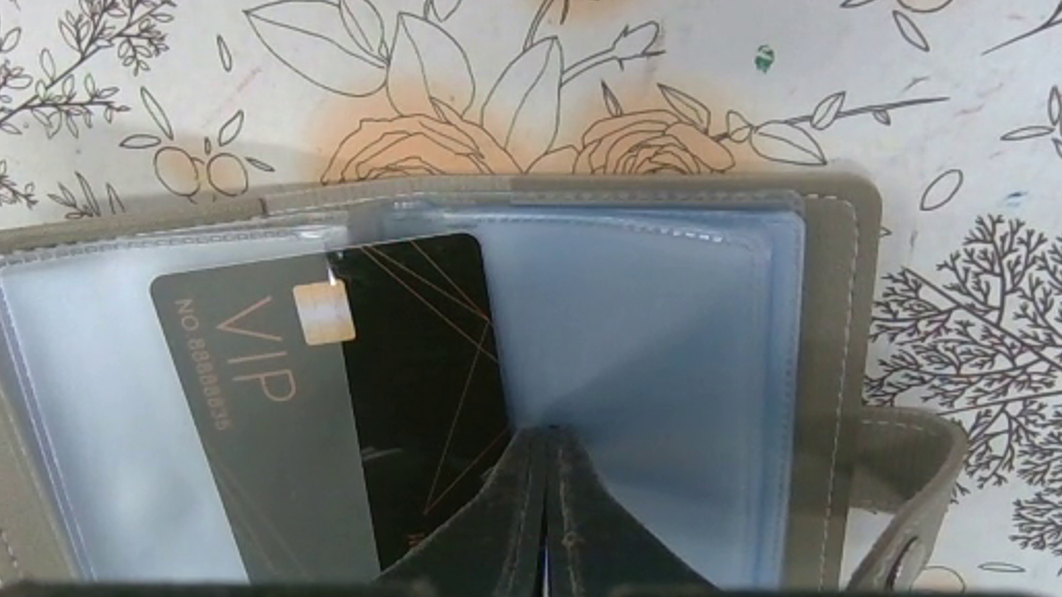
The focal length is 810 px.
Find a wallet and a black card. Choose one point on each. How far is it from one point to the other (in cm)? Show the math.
Wallet: pixel (253, 387), depth ≈ 14.1 cm
Black card: pixel (339, 370), depth ≈ 13.9 cm
Difference in the image plane ≈ 1.6 cm
Depth difference = 14.1 − 13.9 = 0.2 cm
Distance = √(difference in the image plane² + depth difference²) = √(1.6² + 0.2²) = 1.6 cm
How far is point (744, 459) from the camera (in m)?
0.14
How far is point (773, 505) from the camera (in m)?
0.15
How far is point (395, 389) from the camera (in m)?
0.14
